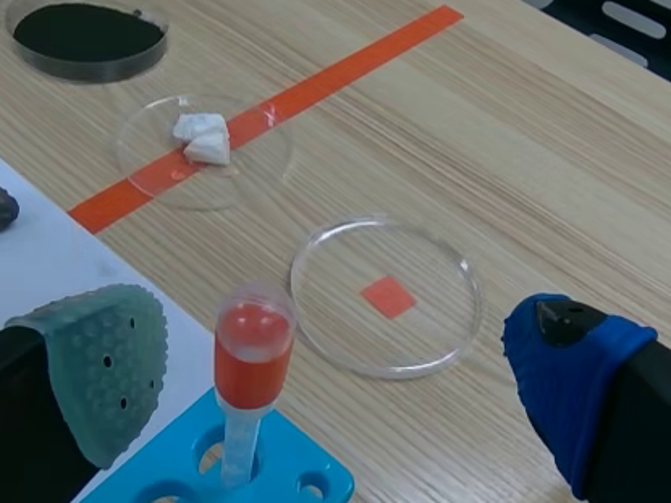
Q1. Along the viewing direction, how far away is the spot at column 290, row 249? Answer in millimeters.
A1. It's roughly 316mm from the lens.

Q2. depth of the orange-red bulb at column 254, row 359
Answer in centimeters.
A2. Maybe 9.9cm.

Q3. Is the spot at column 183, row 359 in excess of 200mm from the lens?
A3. yes

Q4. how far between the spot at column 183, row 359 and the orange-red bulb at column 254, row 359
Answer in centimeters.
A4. Straight line: 18.1cm.

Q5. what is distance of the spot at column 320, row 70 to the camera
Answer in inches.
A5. Estimated at 16.3in.

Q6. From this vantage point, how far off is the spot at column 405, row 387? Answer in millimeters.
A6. About 272mm.

